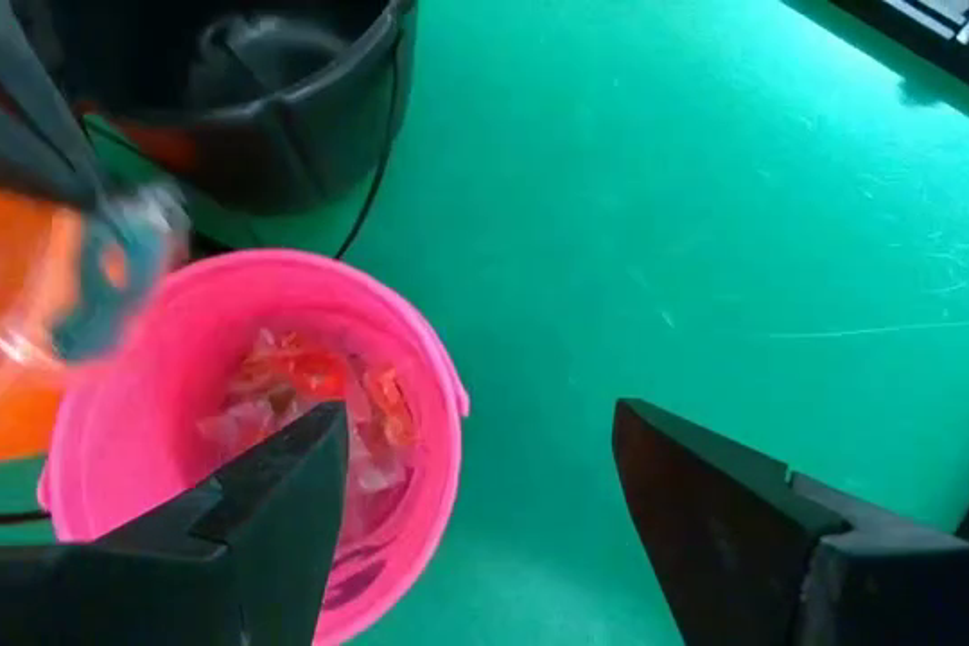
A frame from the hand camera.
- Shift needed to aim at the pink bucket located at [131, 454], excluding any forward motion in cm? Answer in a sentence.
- To point right at the pink bucket, I need to shift 13.8 cm left and 8.0 cm down.
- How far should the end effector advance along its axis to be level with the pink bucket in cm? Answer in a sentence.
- In the pointing direction, the distance still to close between the jaws and the pink bucket is 11.1 cm.
